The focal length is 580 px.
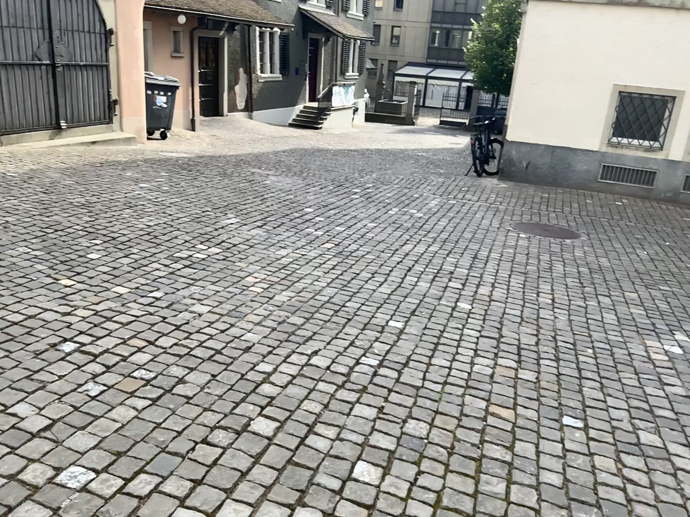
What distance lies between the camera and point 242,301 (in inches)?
144

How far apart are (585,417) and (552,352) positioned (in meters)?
0.73

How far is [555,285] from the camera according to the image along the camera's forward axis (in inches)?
188

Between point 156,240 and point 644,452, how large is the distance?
376 cm

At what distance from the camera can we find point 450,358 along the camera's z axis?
3.19 m

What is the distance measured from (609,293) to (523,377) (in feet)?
6.84

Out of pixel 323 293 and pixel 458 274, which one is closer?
pixel 323 293

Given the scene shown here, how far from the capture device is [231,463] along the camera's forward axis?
2.12m

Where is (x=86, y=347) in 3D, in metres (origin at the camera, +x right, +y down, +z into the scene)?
(-1.23, 0.43, 2.81)

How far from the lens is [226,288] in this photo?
387cm

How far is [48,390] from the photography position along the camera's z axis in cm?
242

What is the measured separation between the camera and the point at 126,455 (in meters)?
2.09

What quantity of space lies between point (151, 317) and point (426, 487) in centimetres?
185

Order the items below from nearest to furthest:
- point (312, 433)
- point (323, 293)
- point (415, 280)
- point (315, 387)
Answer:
1. point (312, 433)
2. point (315, 387)
3. point (323, 293)
4. point (415, 280)

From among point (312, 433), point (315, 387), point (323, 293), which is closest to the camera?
point (312, 433)

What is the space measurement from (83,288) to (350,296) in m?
1.71

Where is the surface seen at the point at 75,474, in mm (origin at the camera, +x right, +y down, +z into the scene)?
(-900, 734, 1968)

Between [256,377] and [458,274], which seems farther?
[458,274]

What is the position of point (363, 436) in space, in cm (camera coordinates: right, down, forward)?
(10, 73, 238)

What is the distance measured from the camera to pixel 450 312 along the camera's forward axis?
390cm

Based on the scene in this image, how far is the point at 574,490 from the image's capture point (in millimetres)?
2223

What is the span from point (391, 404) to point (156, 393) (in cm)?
104
